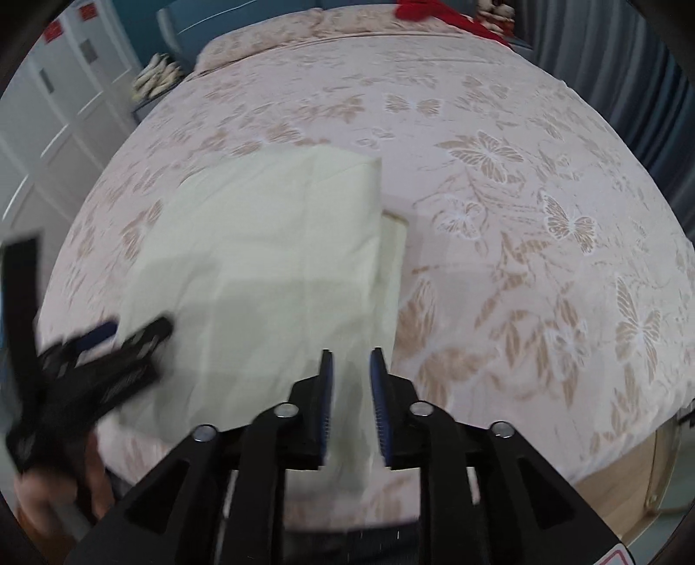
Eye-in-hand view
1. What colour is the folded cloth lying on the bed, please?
The folded cloth is a pale cream or off-white.
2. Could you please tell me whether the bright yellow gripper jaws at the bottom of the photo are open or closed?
The gripper jaws are actually black rather than yellow, and they are slightly open.
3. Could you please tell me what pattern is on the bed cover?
The bed cover has a pattern of butterflies and leaves.
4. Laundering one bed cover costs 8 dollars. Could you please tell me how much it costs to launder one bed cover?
8 dollars
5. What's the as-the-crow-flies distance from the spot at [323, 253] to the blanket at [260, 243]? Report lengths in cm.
Looks like 4.7 centimeters.
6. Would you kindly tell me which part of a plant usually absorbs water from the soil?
The roots
